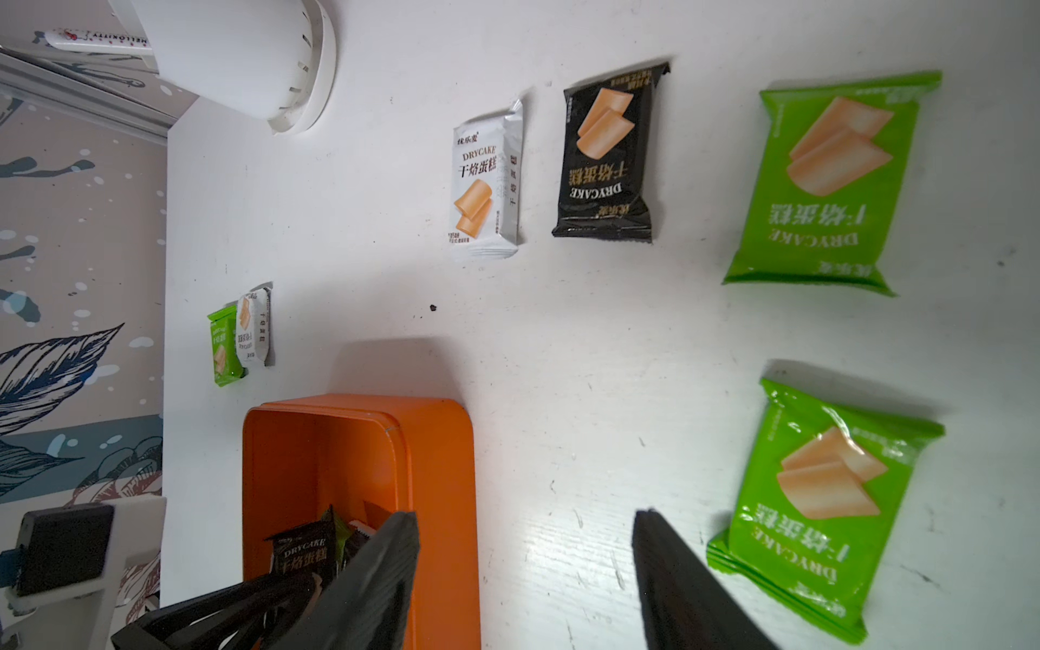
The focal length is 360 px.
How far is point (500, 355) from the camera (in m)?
0.23
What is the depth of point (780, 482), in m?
0.14
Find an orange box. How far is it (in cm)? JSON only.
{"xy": [370, 454], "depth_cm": 29.0}
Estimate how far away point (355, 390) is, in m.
0.30
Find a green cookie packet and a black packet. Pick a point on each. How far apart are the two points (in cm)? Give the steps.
Green cookie packet: pixel (229, 371), depth ~ 40.3 cm
Black packet: pixel (604, 210), depth ~ 17.9 cm
Gap across the image ~ 37.9 cm
Depth gap = 40.3 - 17.9 = 22.4 cm
Straight-line distance = sqrt(gap across the image**2 + depth gap**2) = sqrt(37.9**2 + 22.4**2) = 44.0 cm
